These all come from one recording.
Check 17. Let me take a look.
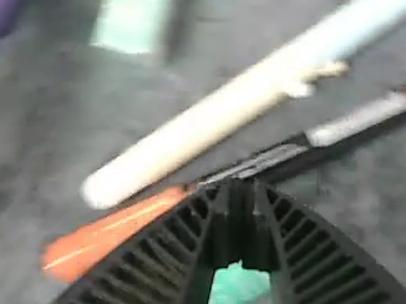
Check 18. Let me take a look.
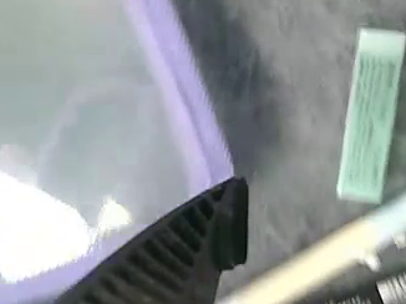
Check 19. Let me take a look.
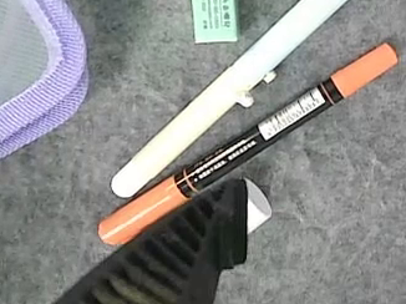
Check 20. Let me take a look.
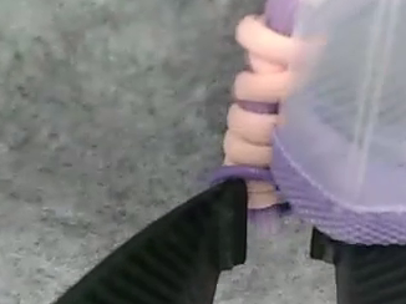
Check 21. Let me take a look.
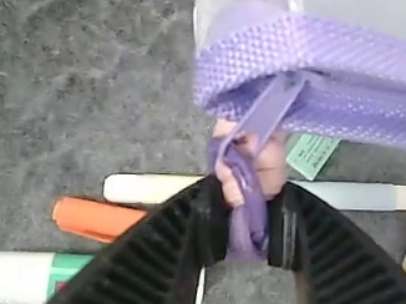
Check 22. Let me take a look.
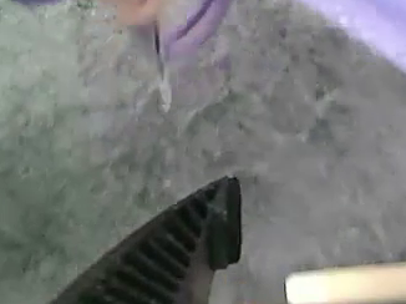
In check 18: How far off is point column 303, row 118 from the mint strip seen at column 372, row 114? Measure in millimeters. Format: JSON {"answer_mm": 29}
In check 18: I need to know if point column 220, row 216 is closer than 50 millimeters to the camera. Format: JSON {"answer": false}
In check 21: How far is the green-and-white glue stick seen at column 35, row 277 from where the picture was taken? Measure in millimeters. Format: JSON {"answer_mm": 237}
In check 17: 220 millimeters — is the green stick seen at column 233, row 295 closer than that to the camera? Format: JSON {"answer": true}
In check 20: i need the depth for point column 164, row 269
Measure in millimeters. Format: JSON {"answer_mm": 102}
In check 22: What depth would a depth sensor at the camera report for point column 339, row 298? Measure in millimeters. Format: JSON {"answer_mm": 209}
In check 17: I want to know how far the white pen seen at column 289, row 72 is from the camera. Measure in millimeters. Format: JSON {"answer_mm": 159}
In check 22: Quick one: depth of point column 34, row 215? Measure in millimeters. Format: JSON {"answer_mm": 234}
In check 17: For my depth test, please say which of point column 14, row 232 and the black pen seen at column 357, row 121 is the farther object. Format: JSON {"answer": "point column 14, row 232"}
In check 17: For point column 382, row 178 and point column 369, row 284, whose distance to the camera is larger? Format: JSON {"answer": "point column 382, row 178"}
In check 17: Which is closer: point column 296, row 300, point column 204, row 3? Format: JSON {"answer": "point column 296, row 300"}
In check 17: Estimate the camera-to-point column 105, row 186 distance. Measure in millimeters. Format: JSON {"answer_mm": 165}
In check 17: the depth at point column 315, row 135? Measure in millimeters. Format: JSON {"answer_mm": 156}
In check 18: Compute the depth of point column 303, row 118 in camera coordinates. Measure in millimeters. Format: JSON {"answer_mm": 205}
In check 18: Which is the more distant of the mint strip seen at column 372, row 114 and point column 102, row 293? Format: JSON {"answer": "mint strip seen at column 372, row 114"}
